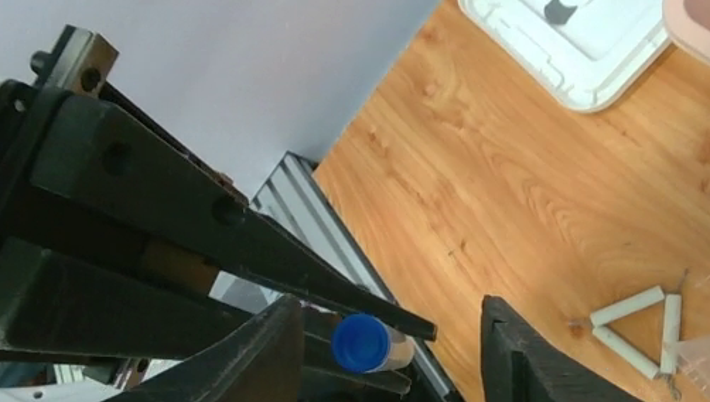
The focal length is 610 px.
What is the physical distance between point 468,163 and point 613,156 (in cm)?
13.8

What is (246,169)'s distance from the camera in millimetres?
747

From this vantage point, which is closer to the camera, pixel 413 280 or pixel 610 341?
pixel 610 341

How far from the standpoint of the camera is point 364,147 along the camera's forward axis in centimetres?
66.9

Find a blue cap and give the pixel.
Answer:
(359, 343)

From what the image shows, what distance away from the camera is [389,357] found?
0.584 feet

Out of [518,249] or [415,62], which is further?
[415,62]

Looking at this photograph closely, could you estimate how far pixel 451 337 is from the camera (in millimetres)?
533

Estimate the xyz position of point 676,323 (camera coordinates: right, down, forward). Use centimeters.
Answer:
(22.5, 8.5, 40.0)

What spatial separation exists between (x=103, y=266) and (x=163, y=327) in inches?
0.79

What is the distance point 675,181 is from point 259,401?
416mm

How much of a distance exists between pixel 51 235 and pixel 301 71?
0.569 metres

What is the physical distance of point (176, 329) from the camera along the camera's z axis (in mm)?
155

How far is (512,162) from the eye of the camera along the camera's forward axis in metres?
0.533

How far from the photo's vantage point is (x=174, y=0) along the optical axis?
57.7 cm

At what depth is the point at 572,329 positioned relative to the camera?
45.8 centimetres

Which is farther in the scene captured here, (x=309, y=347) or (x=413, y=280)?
(x=413, y=280)

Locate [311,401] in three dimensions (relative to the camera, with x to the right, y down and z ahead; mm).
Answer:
(-30, 146, 440)
